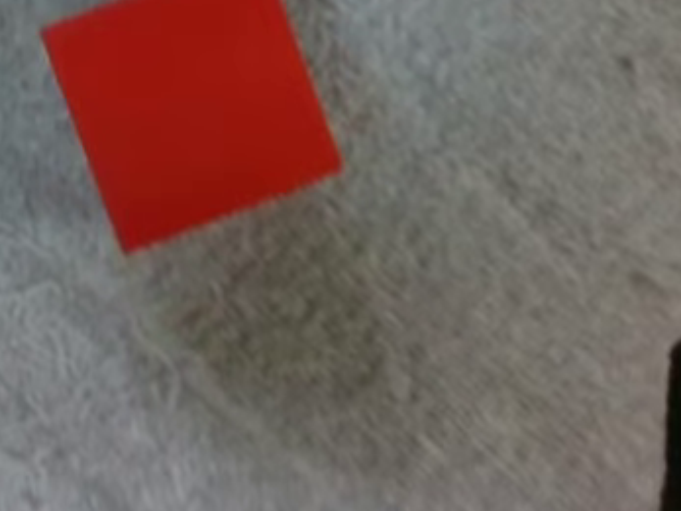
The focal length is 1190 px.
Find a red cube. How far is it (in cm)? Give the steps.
Position in the image: (181, 75)
Edges: (83, 141), (301, 58)
Span in the image = √((301 − 83)² + (141 − 58)²) = 233 px
Actual span ≈ 3.8 cm
Depth = focal length × actual span / span in the image = 1190 × 3.8 / 233 = 19.4 cm
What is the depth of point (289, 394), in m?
0.234
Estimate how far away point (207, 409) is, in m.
0.233
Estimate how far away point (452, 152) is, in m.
0.232
